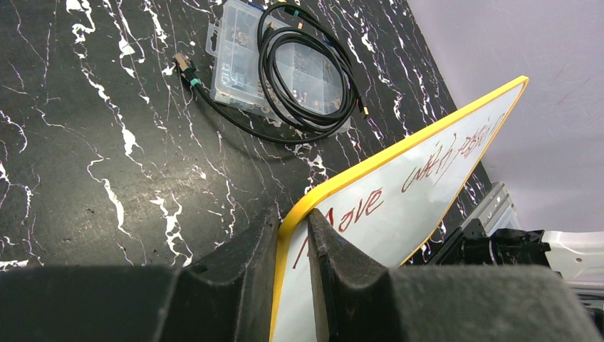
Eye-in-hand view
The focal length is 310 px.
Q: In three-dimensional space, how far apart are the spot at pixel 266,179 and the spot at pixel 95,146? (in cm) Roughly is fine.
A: 19cm
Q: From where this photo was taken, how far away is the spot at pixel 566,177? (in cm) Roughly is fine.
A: 67cm
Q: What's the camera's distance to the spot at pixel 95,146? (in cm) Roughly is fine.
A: 30cm
